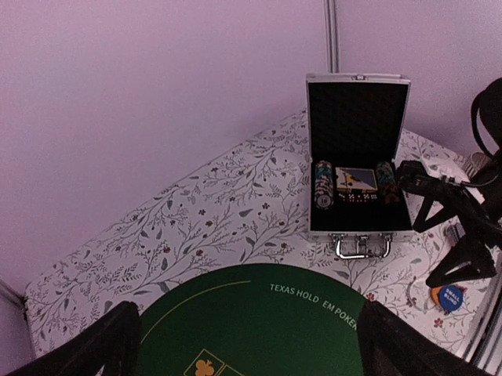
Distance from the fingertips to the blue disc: 0.431 m.
